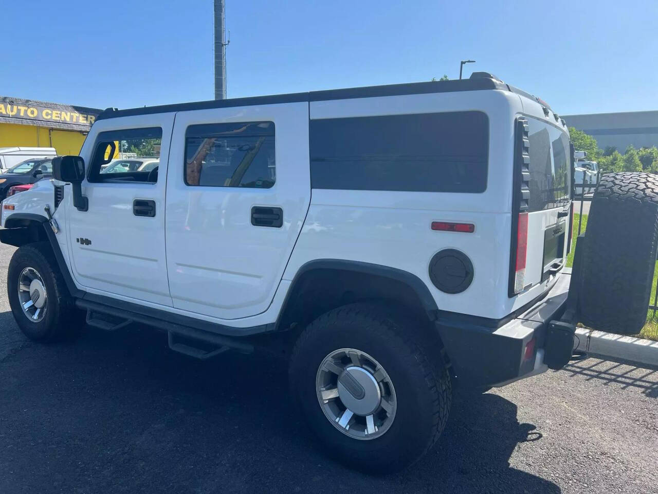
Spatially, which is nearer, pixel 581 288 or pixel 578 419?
pixel 581 288

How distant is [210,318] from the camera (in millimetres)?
3648

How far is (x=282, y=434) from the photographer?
3453 millimetres

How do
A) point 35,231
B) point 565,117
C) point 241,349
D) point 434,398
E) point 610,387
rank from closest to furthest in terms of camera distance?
point 434,398
point 241,349
point 610,387
point 35,231
point 565,117

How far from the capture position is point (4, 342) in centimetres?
499

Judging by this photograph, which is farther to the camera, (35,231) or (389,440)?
(35,231)

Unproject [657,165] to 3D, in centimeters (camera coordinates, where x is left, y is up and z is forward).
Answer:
(-2089, 518, 3300)

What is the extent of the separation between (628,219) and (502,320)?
1.01m

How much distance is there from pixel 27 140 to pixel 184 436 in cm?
2637

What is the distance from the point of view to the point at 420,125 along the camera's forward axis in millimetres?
2723

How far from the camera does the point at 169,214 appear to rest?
371 centimetres

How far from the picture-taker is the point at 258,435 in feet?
11.2

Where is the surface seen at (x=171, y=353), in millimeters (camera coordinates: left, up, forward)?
(1455, -983, 4805)

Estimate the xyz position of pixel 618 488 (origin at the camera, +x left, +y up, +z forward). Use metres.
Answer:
(-1.62, -1.35, 2.90)

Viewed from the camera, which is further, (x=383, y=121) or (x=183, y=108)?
(x=183, y=108)

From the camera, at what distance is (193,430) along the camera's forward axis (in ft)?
11.4

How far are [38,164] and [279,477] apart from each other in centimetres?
1718

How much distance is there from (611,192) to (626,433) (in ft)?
5.52

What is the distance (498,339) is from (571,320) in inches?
29.8

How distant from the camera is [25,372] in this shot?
4.33 meters

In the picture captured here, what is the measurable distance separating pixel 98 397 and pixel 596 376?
4.04 meters

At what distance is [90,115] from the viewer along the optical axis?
2673cm

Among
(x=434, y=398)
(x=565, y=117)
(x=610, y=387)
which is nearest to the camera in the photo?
(x=434, y=398)
